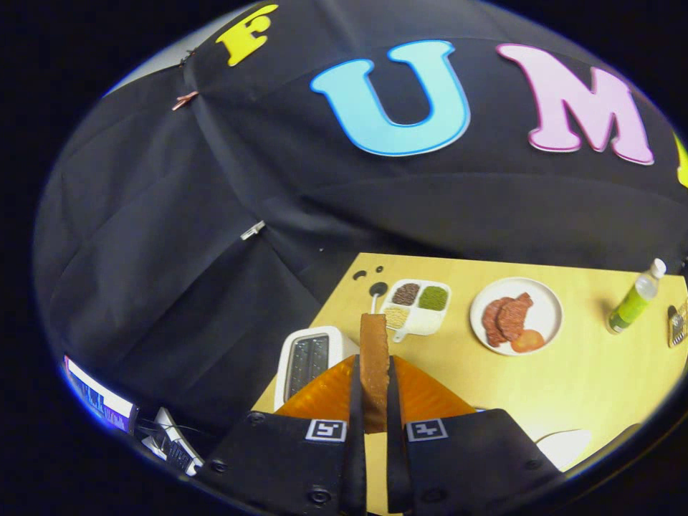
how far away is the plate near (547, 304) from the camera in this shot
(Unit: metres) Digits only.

0.349

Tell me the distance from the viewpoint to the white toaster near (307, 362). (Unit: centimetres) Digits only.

35.1

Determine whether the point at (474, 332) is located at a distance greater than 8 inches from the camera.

Yes.

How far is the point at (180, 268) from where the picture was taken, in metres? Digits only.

0.698

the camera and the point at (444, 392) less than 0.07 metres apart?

No.

